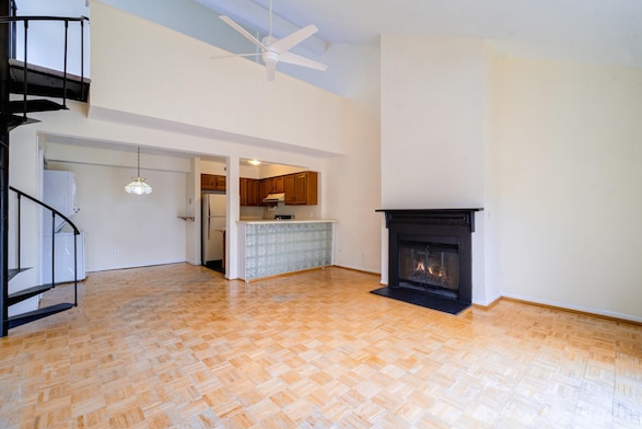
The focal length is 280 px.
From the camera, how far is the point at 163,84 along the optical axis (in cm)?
363

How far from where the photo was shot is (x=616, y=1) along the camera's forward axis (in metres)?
2.05

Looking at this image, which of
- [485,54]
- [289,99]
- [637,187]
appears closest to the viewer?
[637,187]

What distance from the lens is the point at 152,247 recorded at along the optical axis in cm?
650

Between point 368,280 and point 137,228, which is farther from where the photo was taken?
point 137,228

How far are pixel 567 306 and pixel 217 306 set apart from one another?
171 inches

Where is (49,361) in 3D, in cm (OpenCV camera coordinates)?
(-217, 118, 240)

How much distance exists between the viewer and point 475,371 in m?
2.12

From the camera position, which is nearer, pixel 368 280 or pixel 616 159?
pixel 616 159

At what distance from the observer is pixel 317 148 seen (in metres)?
5.37

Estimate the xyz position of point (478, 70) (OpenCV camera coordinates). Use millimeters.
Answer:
(2032, -1848, 3507)

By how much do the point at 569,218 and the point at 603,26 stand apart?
79.2 inches

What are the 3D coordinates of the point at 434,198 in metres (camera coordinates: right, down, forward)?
(1.63, -0.23, 3.95)

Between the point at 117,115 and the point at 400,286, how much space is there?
447cm

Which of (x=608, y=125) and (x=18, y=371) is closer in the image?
(x=18, y=371)

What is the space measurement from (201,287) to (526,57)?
5688 millimetres

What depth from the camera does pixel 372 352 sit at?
2.43 meters

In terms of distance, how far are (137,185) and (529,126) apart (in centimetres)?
653

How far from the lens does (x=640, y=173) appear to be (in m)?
2.86

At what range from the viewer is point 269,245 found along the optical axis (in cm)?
518

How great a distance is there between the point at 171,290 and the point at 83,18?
137 inches

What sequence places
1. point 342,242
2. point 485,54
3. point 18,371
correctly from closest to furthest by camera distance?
1. point 18,371
2. point 485,54
3. point 342,242

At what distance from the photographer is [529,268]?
3627 millimetres
